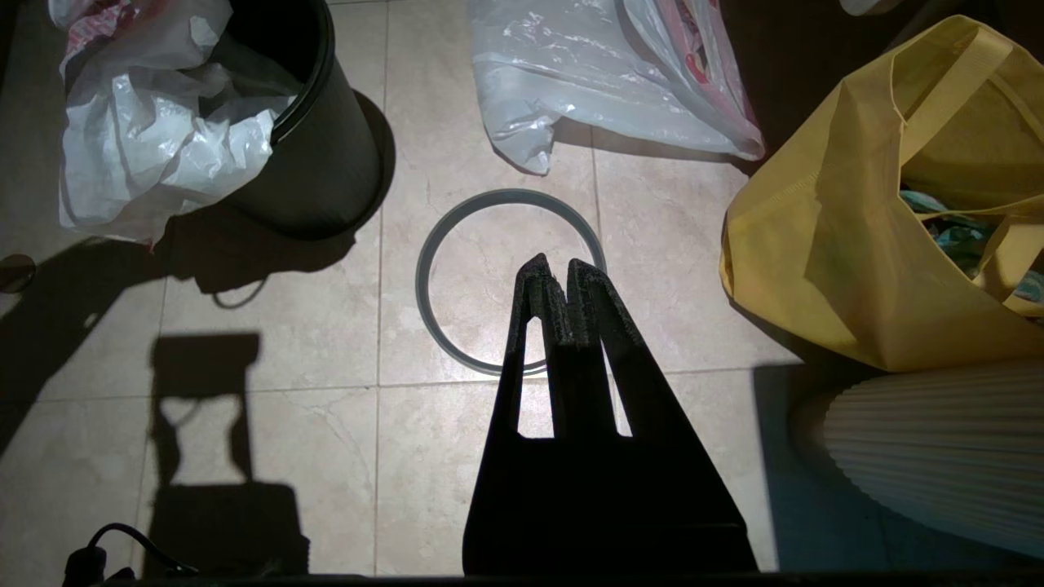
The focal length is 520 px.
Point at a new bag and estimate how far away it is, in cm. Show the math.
Pixel: (571, 74)
Edge pixels: (476, 89), (738, 72)
Size in pixels = sqrt((738 - 476)^2 + (89 - 72)^2) = 263 px
Physical size ≈ 34.4 cm
Depth = focal length * physical size / size in pixels = 520 * 34.4 / 263 = 68.0 cm
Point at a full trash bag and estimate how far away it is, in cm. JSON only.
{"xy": [155, 139], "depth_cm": 42.0}
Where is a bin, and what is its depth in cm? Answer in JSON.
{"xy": [325, 163], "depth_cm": 56.7}
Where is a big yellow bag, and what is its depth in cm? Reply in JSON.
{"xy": [856, 229], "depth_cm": 48.5}
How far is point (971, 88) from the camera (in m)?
0.38
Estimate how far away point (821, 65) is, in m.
0.74
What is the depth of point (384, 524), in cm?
62.8
